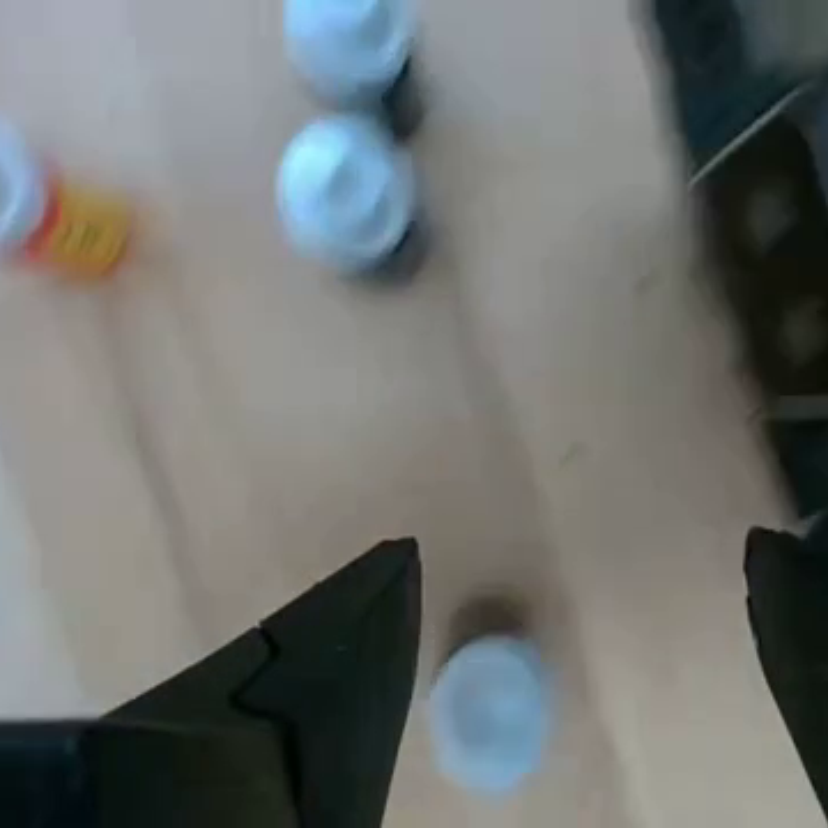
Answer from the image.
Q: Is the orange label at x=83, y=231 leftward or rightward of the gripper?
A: Left
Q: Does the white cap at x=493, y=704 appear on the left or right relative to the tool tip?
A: Left
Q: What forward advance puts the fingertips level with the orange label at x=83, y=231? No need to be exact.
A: 1 inch
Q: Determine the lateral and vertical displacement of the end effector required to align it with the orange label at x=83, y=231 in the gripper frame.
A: 3.2 inches to the left; 1.7 inches up
